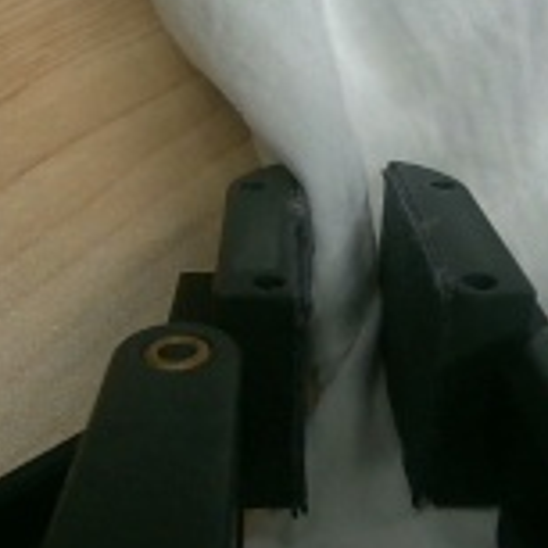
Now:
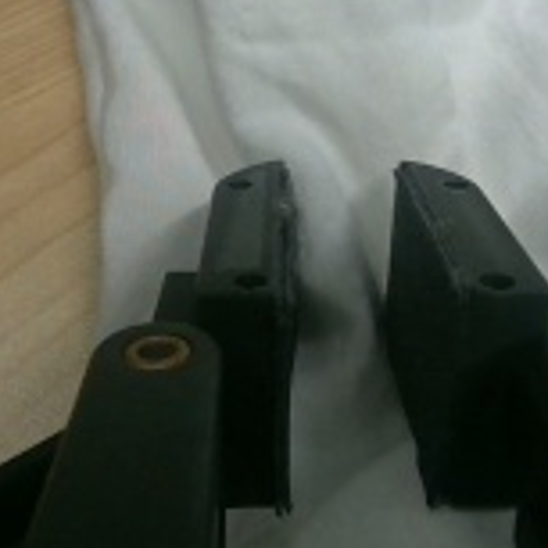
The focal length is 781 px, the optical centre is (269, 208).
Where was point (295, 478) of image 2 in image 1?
moved
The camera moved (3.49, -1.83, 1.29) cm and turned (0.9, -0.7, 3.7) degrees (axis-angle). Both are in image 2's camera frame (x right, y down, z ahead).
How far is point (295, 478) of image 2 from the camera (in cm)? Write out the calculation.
Same point in image 1: it moved, so can't triangulate
Depth ≈ 9.1 cm
